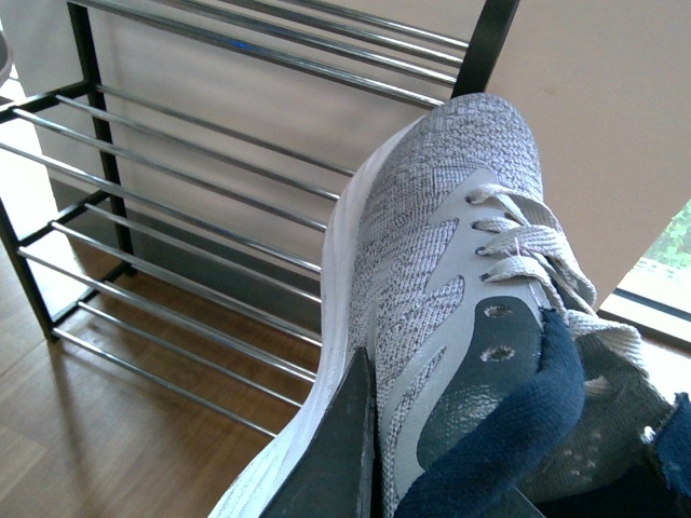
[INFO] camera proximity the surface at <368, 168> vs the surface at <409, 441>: surface at <409, 441>
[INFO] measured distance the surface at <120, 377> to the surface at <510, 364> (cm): 71
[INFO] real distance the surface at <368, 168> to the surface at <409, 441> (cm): 12
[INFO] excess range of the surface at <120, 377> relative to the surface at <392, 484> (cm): 58
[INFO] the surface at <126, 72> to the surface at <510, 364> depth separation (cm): 47
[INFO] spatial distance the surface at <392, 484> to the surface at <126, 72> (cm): 62
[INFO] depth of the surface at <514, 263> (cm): 9
